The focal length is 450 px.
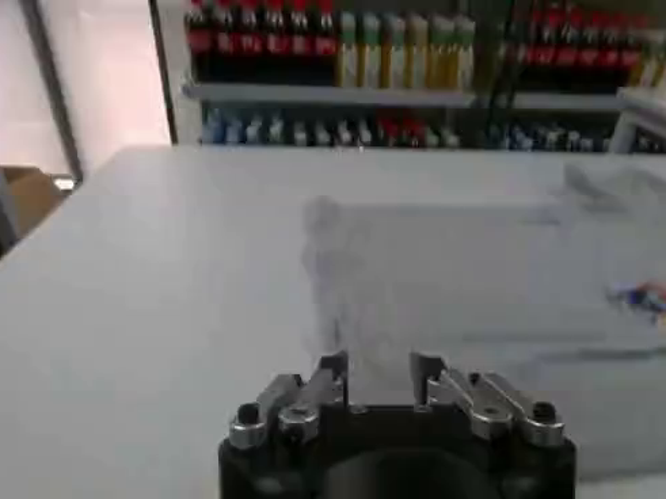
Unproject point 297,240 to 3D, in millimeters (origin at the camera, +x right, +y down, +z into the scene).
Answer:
(-36, -9, 461)

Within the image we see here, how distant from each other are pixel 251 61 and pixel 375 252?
42.40 inches

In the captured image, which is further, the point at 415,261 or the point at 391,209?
the point at 391,209

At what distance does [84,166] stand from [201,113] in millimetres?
860

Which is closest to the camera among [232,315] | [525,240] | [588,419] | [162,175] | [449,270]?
[588,419]

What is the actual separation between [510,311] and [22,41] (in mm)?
2172

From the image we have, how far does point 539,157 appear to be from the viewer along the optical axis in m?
0.70

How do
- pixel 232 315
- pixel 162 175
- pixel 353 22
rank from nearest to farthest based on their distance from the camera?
pixel 232 315 < pixel 162 175 < pixel 353 22

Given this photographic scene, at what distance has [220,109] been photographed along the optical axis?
5.243 feet

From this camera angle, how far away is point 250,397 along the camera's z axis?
0.29m

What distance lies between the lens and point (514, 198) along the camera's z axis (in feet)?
1.86

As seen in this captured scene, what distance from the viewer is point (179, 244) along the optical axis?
44.7 cm

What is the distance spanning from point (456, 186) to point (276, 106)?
1.14 metres

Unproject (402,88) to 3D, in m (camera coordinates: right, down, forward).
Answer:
(0.215, -0.497, 1.380)

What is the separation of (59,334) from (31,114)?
204.9 cm

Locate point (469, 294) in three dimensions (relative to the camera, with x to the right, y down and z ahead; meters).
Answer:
(0.121, 0.040, 0.389)

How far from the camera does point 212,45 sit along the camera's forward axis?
1.29 meters

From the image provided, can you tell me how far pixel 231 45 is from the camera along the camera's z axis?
4.240 feet

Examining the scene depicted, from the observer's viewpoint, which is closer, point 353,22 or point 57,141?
point 353,22

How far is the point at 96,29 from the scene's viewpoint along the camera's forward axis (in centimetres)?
181.4

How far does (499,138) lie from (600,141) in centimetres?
43.6

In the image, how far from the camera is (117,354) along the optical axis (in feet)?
1.05

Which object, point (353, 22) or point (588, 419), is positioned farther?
point (353, 22)
